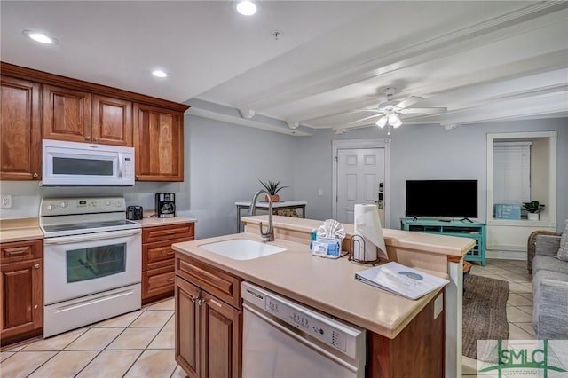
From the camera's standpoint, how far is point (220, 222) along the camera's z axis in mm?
4117

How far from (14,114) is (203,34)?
1.83m

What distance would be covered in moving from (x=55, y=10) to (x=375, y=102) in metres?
3.26

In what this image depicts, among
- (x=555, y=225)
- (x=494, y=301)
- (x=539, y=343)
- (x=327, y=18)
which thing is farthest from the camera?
(x=555, y=225)

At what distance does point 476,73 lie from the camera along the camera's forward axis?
2.65 meters

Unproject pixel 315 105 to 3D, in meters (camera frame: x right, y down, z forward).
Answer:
(0.45, -1.19, 3.81)

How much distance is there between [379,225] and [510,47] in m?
2.08

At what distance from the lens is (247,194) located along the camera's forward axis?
454 cm

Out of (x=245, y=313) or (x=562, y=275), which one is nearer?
(x=245, y=313)

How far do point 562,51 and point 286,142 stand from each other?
3.86 m

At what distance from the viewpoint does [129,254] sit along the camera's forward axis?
2604 mm

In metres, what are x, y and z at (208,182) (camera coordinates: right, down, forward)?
(-1.12, -0.10, 3.96)

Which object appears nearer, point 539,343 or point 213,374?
point 213,374

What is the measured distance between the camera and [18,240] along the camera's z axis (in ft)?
6.73

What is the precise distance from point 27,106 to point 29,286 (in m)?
1.49

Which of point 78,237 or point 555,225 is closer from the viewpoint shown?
point 78,237

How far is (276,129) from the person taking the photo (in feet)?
15.8

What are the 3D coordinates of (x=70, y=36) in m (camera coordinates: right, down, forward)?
(-1.42, -1.01, 1.78)

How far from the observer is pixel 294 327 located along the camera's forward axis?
1.03 meters

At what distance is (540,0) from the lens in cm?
160

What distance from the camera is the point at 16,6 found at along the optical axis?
149 centimetres

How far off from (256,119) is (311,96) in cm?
129

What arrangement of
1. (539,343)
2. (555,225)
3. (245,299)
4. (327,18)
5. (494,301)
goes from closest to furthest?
(245,299)
(327,18)
(539,343)
(494,301)
(555,225)
